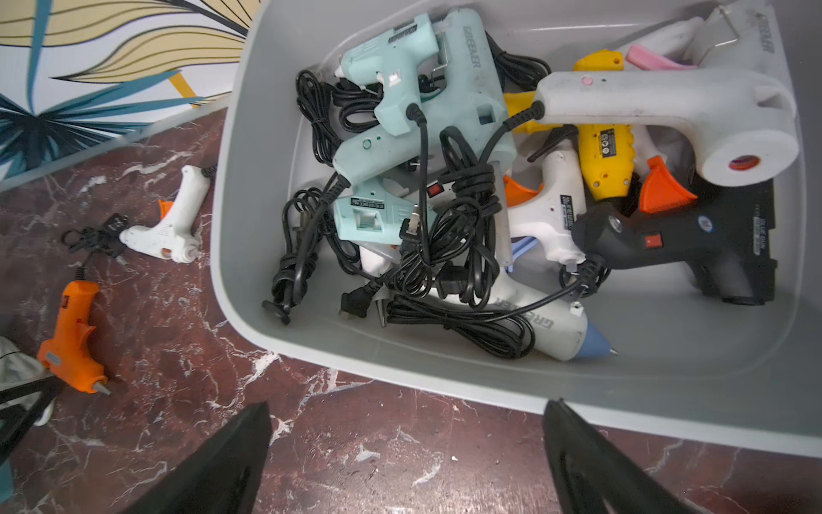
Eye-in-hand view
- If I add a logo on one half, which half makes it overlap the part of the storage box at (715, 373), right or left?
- Right.
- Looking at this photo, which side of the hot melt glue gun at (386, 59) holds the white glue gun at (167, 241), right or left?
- Left.
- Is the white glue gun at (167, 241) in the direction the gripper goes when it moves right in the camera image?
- No.
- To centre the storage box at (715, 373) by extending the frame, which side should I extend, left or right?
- Right.
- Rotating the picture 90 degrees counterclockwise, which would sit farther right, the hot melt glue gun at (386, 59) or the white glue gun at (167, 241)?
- The white glue gun.
